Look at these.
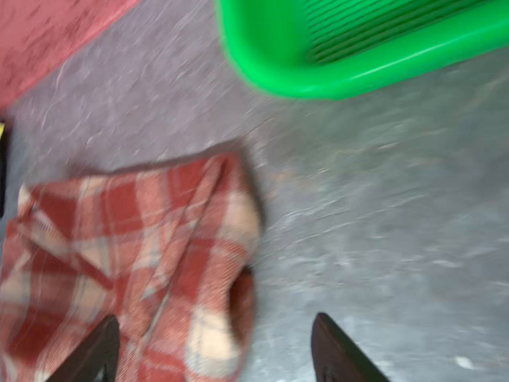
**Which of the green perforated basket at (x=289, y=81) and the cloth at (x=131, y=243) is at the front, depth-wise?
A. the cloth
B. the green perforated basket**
B

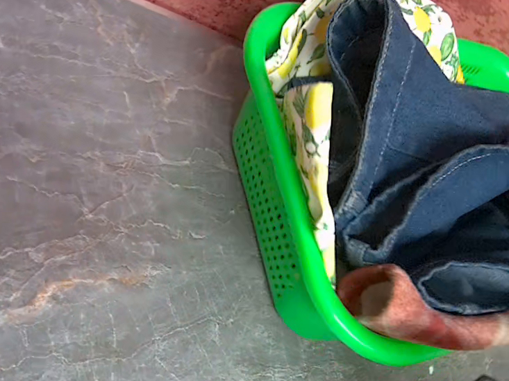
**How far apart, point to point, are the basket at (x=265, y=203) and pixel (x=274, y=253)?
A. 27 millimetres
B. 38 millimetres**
B

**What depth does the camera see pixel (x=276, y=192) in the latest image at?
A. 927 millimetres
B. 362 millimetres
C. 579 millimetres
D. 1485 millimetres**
B

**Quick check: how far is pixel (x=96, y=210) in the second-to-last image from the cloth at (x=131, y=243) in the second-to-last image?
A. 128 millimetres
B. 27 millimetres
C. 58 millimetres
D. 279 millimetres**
C

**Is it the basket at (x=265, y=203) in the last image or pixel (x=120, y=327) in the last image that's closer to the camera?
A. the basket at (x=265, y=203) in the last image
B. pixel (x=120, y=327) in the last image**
B

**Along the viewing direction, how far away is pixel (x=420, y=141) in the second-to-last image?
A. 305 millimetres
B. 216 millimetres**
B

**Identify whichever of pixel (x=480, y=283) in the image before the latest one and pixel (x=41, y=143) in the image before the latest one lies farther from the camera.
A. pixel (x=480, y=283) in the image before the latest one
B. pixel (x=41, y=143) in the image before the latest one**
B

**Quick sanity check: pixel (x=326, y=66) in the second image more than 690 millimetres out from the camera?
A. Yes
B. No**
B

